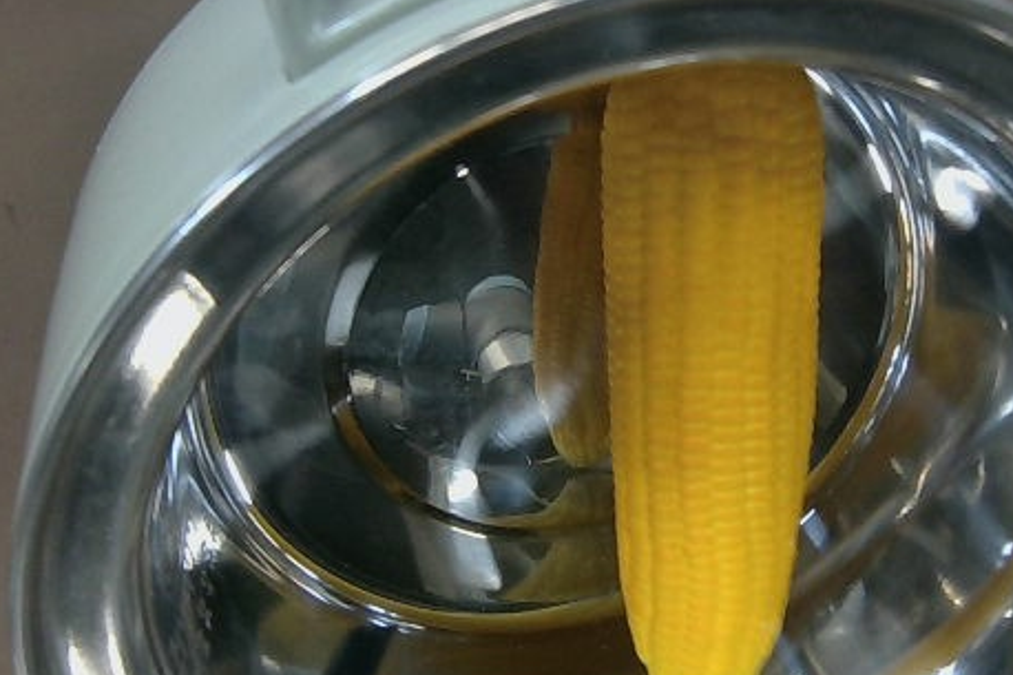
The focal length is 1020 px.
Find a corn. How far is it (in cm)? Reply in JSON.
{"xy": [713, 149], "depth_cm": 19.0}
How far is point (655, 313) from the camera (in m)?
0.210
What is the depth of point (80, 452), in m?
0.150
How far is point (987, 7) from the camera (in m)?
0.151
